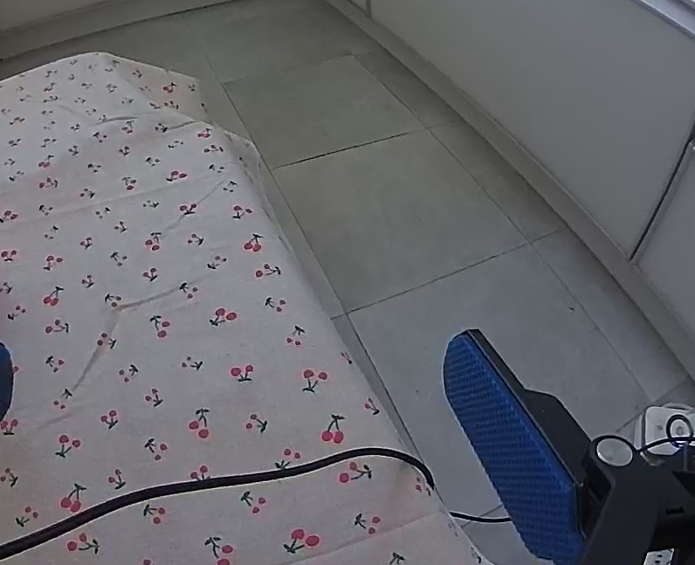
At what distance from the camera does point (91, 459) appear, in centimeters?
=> 28.1 cm
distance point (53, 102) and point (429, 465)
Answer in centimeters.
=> 57.2 cm
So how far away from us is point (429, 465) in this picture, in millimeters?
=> 568 mm
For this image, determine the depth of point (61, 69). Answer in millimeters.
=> 543 mm
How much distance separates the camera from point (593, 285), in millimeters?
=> 726 mm
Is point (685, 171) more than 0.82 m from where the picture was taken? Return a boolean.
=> false
